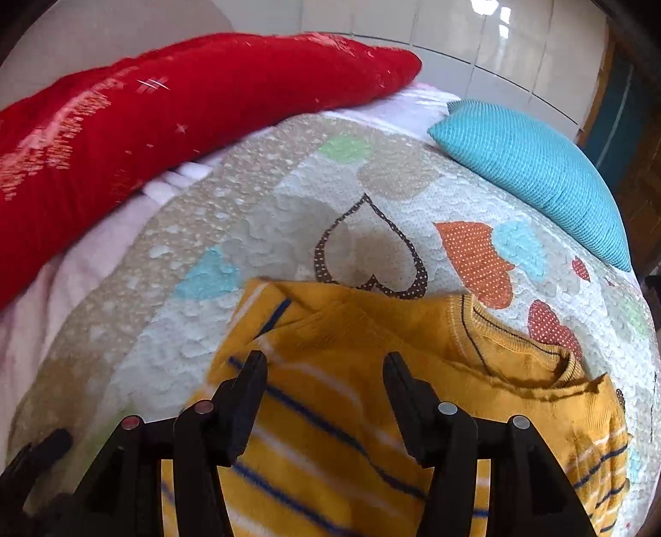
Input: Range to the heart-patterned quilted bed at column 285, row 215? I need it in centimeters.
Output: 24.4 centimeters.
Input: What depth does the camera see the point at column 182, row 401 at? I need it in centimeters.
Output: 13.2 centimeters.
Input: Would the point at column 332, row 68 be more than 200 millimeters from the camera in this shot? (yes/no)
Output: Yes.
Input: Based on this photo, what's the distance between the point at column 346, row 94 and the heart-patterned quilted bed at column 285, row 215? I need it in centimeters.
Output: 38.0 centimeters.
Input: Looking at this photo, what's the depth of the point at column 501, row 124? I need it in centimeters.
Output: 28.3 centimeters.
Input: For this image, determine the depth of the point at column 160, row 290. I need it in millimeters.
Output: 177 millimeters.
